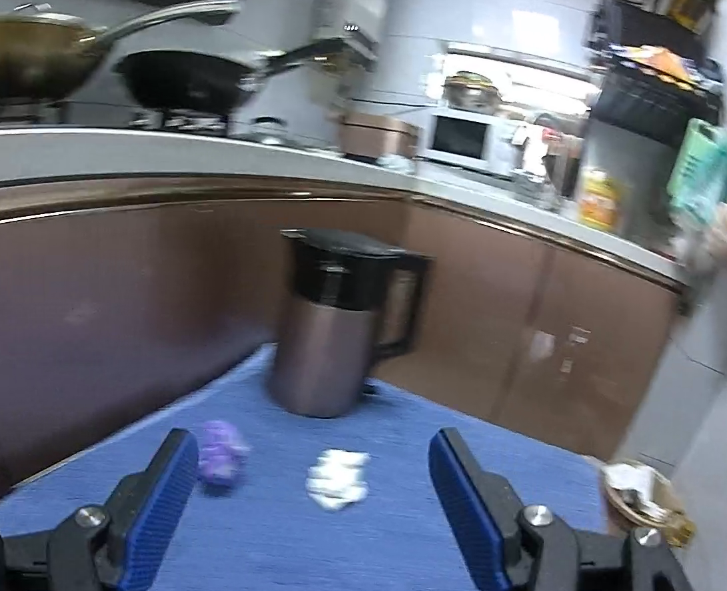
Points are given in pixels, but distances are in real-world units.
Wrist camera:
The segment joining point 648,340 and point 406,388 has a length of 81.5 cm.
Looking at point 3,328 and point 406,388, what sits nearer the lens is point 3,328.
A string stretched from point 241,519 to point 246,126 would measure 107.3 cm.
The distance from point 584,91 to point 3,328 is 200.1 cm.
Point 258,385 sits 58.1 cm from the camera.
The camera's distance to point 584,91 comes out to 145.0 cm.
